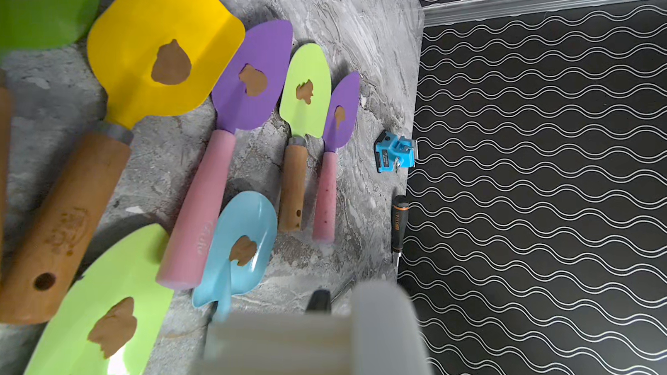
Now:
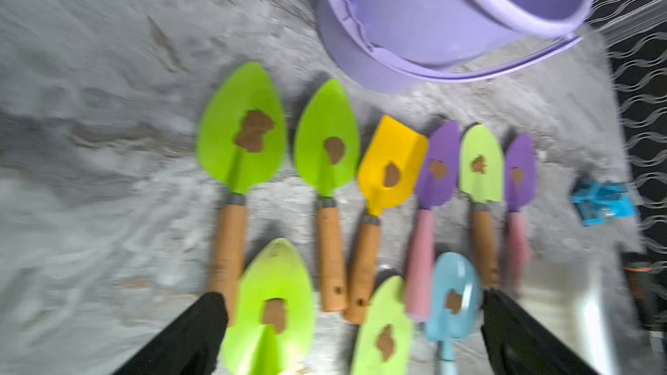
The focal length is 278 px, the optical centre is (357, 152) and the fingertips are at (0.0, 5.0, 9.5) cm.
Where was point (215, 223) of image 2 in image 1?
out of view
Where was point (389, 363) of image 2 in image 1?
[118, 355]
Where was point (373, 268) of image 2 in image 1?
[102, 215]
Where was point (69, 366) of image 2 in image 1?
out of view
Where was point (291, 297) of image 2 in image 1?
out of view
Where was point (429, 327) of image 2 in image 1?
[200, 288]
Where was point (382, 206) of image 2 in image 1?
[143, 113]
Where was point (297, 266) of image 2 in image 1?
out of view
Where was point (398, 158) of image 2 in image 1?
[190, 40]
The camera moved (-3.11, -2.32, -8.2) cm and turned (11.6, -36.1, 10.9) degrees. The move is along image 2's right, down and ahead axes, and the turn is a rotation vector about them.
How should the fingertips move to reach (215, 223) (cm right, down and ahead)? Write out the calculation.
Match in image 1: out of view, so can't triangulate
Estimated depth: about 23.0 cm
Right of the camera: about -11.7 cm
Down from the camera: about 5.5 cm
Offset = (right, down, depth) - fingertips = (-11.7, 5.5, 23.0) - (0.0, 5.0, 9.5) = (-11.7, 0.5, 13.5) cm
Between the fingers? no
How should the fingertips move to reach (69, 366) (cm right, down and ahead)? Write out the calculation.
Match in image 1: out of view, so can't triangulate
Estimated depth: about 17.8 cm
Right of the camera: about -18.4 cm
Down from the camera: about 12.9 cm
Offset = (right, down, depth) - fingertips = (-18.4, 12.9, 17.8) - (0.0, 5.0, 9.5) = (-18.4, 7.9, 8.3) cm
Between the fingers? no
